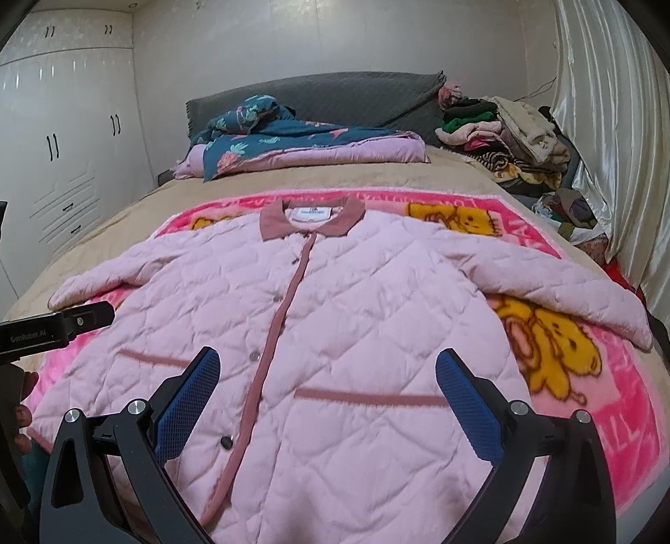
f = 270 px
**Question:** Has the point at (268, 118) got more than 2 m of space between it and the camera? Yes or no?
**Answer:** no

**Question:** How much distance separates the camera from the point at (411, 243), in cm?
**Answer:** 42.1 cm

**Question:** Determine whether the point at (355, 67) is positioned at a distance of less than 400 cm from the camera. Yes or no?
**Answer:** yes

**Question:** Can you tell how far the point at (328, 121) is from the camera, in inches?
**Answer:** 70.4 in

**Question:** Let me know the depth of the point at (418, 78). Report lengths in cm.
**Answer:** 162.3 cm

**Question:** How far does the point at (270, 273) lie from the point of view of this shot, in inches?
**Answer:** 15.0 in

